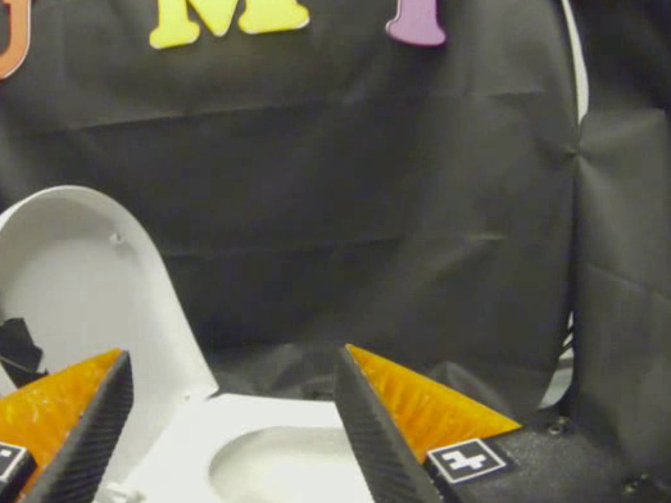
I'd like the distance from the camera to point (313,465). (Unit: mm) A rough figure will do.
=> Around 553 millimetres
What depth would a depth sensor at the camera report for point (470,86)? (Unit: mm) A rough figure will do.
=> Around 911 millimetres
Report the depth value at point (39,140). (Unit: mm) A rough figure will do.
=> Around 908 millimetres
